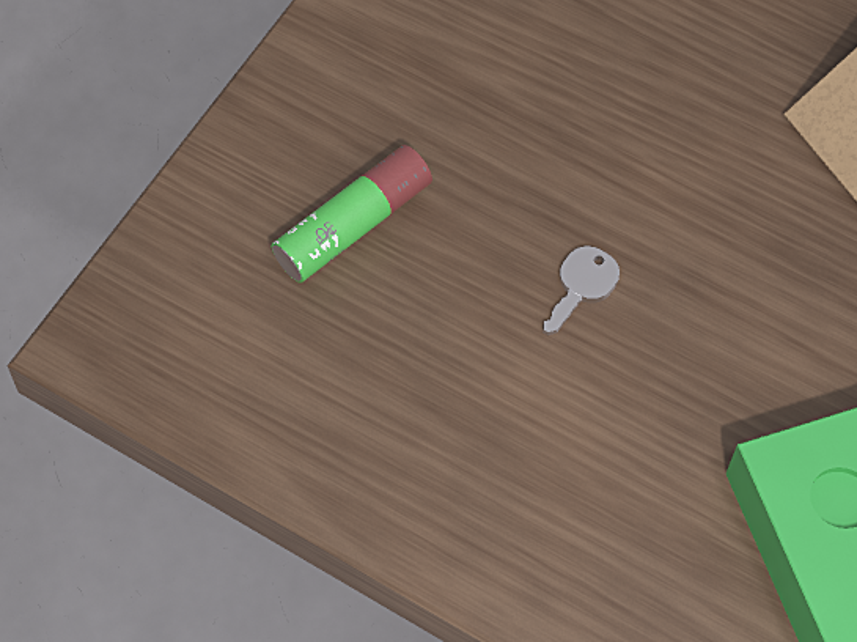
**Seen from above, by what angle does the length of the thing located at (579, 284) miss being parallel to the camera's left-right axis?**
55 deg

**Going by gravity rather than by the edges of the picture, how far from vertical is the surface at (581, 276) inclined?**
90 deg

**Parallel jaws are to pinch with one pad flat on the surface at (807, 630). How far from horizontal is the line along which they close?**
0 deg

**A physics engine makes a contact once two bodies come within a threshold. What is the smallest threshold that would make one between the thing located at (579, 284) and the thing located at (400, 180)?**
0.059 m

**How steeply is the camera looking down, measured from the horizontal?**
63 deg

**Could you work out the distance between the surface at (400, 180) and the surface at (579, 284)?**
0.078 m

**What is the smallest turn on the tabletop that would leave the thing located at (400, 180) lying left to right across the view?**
42 deg

